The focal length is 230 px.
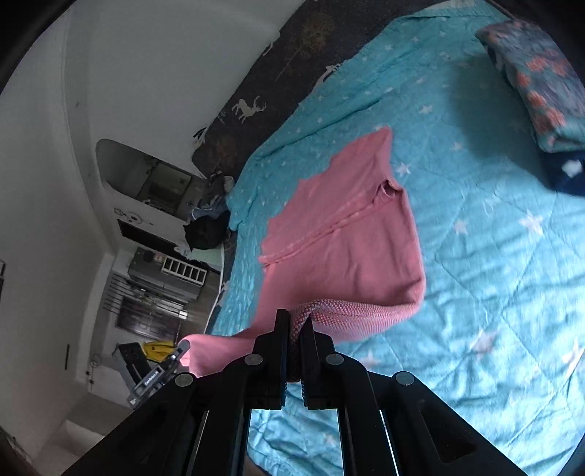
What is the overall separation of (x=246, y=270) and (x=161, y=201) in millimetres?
2969

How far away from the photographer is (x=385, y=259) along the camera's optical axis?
0.263 m

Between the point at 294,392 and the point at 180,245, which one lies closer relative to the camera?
the point at 294,392

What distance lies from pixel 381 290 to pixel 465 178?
6.84 inches

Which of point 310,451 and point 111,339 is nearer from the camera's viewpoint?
point 310,451

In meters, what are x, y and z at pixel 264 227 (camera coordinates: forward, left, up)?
(0.781, 0.106, 0.106)

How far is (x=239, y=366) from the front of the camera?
0.074 m

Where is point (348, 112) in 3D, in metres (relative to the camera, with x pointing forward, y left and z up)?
(0.611, -0.175, 0.473)

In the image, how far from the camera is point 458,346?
153 mm

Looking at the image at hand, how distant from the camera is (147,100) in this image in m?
1.110

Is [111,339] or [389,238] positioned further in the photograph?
[111,339]

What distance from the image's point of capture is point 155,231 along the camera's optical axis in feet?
10.388

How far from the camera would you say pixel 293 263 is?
45.4cm

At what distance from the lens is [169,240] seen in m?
3.331

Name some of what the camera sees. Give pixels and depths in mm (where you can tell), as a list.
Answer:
- quilt [494, 275]
- garment [344, 238]: 348 mm

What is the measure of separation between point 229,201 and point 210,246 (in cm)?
31.7

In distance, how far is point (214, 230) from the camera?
132.1 centimetres

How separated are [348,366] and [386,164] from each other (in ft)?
1.082
